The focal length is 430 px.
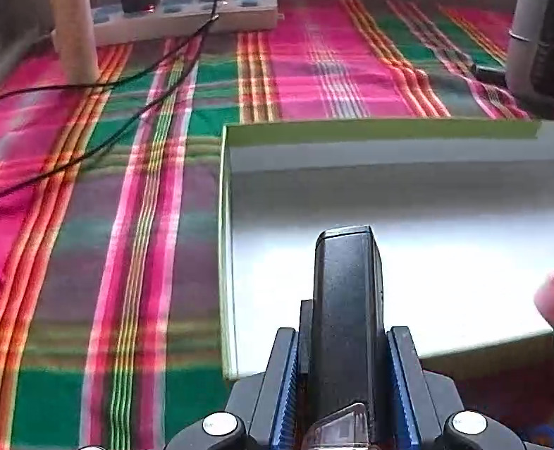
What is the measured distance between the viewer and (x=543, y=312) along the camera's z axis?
12.1 cm

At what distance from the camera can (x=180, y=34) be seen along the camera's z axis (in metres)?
0.42

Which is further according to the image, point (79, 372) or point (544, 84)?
point (544, 84)

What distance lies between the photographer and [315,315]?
0.11 meters

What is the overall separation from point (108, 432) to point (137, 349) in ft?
0.13

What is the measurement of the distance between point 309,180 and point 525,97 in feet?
0.73

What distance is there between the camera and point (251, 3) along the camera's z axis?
16.61 inches

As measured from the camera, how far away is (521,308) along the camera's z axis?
0.19m

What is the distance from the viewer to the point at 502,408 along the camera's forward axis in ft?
0.51

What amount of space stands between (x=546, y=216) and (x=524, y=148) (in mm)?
54

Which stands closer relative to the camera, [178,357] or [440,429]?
[440,429]

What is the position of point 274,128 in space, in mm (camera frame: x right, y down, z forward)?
(-2, -54, 239)

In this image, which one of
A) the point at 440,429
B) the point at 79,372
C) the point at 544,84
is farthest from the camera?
the point at 544,84

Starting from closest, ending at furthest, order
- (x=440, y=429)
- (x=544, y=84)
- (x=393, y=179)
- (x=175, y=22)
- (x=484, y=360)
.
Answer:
(x=440, y=429), (x=484, y=360), (x=393, y=179), (x=544, y=84), (x=175, y=22)

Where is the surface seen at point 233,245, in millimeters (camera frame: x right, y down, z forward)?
(-22, 10, 220)

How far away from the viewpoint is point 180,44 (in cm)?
39.7

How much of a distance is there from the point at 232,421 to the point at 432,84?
337mm

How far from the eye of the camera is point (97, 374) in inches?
6.86

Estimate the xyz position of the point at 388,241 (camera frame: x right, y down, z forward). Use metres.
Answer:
(0.057, 0.009, 0.220)

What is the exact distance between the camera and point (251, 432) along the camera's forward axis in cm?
7.8

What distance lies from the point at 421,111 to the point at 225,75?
0.540 ft

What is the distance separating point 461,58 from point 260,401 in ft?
1.35

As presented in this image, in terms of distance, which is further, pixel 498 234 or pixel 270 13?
pixel 270 13
